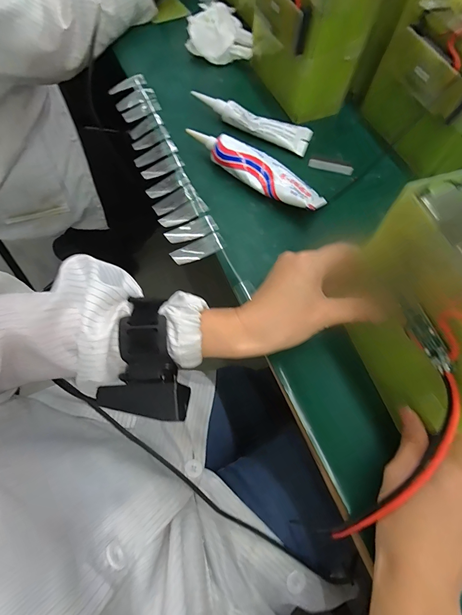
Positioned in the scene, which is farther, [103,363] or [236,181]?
[236,181]

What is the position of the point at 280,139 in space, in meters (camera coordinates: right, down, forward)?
(0.061, -0.209, 0.407)

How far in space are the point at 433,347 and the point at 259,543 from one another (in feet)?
0.833

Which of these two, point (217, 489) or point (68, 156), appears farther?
point (68, 156)

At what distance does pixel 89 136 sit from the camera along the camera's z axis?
2.494ft

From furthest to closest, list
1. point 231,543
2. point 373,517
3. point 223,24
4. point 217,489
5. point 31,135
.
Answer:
point 31,135, point 223,24, point 217,489, point 231,543, point 373,517

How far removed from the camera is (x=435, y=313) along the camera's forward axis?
19.6cm

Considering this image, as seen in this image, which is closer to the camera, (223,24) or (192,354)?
(192,354)

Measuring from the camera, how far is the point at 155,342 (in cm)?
25.0

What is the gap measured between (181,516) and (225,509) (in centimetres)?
4.7

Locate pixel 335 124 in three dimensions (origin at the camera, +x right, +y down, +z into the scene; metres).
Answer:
(0.139, -0.244, 0.437)

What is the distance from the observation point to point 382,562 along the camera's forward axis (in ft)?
0.690

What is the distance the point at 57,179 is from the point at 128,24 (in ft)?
1.035

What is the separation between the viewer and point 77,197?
0.711 m

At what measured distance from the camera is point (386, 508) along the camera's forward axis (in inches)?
8.70

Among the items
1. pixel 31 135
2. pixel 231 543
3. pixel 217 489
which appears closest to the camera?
pixel 231 543

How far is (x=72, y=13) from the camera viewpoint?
0.426 meters

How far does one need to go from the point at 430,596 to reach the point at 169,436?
0.919 ft

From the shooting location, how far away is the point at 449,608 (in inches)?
7.49

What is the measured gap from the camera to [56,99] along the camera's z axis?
0.640 m

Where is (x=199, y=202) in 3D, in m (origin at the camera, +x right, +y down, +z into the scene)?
(-0.036, -0.118, 0.369)

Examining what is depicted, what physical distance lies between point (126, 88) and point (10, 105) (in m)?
0.299

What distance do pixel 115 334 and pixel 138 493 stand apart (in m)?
0.160
